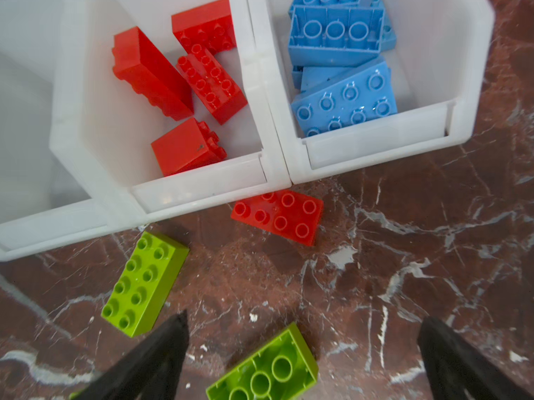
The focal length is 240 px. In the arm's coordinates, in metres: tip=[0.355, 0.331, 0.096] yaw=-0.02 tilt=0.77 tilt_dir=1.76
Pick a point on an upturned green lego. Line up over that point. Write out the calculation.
Upturned green lego: pixel (263, 374)
Going straight down, the gripper lands at: (320, 298)
Gap right in the image ≈ -0.035 m
Gap up in the image ≈ -0.041 m
Image right, in the arm's axes = (cos(yaw), sin(yaw)) = (cos(-0.02), sin(-0.02)) = (1.000, -0.020)
Image up, in the arm's axes = (-sin(yaw), cos(yaw)) = (0.020, 1.000)
Move = gap right × image right + gap up × image up = -0.035 × (1.000, -0.020) + (-0.041) × (0.020, 1.000) = (-0.036, -0.040) m
New position = tip + move = (0.355, 0.331) + (-0.036, -0.040) = (0.319, 0.291) m
Distance to move = √((-0.036)² + (-0.040)²) = 0.054 m
Lined up before moving (within 0.02 m)? 0.054 ≥ 0.02, so no
